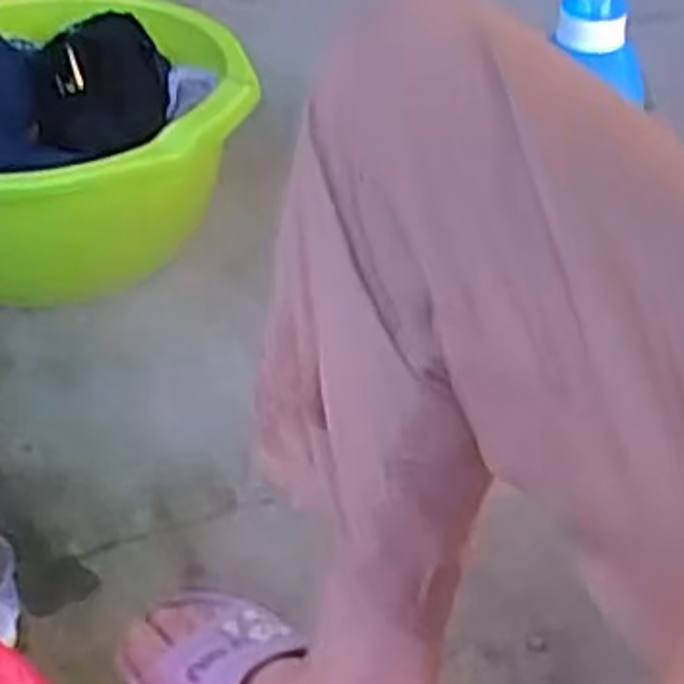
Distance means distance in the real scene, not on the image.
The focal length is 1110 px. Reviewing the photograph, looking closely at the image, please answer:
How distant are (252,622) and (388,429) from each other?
25.5 centimetres

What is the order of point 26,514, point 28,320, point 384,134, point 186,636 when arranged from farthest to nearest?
point 28,320 → point 26,514 → point 186,636 → point 384,134

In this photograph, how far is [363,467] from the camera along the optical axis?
55.5 centimetres

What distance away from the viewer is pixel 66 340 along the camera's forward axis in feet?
3.364

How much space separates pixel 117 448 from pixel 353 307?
0.469 m

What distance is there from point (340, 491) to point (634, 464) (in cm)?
16.4

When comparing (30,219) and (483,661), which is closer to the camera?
(483,661)

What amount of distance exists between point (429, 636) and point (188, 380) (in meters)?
0.450

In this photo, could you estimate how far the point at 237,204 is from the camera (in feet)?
3.783

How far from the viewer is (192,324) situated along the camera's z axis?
1.064 meters

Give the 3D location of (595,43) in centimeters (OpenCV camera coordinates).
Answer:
(23.3, -27.3, 99.7)

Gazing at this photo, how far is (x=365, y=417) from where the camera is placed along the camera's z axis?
54.7cm

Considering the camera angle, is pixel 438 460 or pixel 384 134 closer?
pixel 384 134

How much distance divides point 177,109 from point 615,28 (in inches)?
16.10

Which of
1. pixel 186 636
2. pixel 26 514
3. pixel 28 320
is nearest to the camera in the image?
pixel 186 636

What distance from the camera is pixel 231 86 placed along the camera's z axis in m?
1.005

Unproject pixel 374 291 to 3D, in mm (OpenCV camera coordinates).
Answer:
(15, -23, 508)

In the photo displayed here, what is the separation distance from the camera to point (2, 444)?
0.933 metres

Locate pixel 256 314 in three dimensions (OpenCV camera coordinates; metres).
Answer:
(-0.083, -0.027, 1.084)

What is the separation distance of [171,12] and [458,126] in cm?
66.2

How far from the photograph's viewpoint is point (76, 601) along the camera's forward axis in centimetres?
81.8

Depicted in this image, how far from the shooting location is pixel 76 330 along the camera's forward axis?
1.038 metres

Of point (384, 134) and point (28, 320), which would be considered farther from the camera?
point (28, 320)
